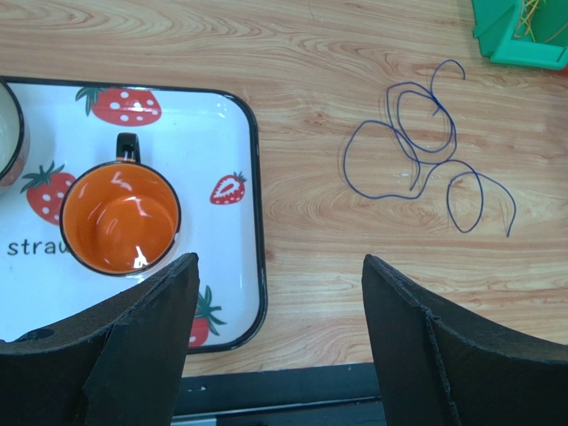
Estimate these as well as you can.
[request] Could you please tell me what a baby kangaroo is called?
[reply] A joey
[request] The orange mug near 120,217: less than 60 centimetres from camera?
[reply] yes
[request] Find the distance between the surface at 405,303 and the camera.
[reply] 9.6 centimetres
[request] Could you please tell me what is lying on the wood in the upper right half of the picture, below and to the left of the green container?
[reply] A loosely tangled thin blue cord
[request] The surface at 431,136 closer than 80 centimetres to the lens?
[reply] yes
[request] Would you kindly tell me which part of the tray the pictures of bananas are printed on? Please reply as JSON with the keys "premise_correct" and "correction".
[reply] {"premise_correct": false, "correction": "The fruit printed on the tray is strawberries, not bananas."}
[request] Could you estimate how far the surface at 320,368 is from the camera?
[reply] 39.4 centimetres
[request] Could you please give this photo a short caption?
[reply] Gripper above a wooden table
